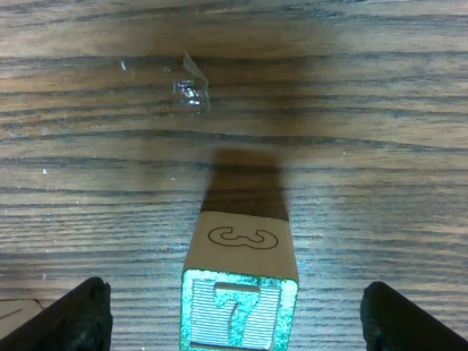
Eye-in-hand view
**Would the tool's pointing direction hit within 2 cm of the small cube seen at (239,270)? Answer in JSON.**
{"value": true}

